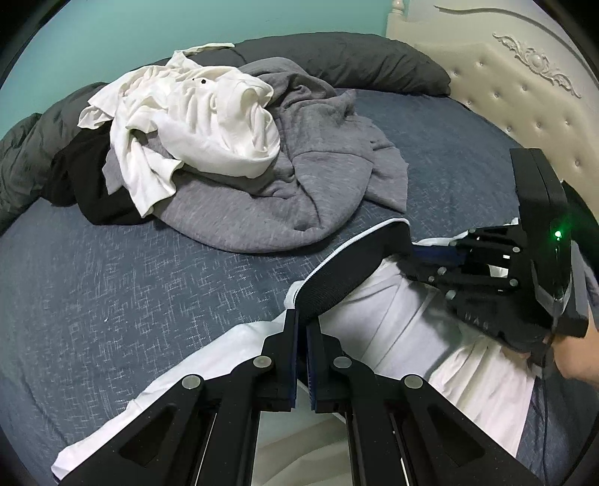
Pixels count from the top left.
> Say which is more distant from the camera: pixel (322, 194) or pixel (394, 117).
pixel (394, 117)
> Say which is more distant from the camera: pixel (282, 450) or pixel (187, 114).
pixel (187, 114)
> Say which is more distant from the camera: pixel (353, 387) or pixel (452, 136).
pixel (452, 136)
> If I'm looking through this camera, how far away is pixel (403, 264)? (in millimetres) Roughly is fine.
197 mm
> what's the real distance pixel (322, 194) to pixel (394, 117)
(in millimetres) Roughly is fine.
434 mm
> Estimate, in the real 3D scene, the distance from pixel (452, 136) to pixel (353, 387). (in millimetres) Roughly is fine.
642 mm
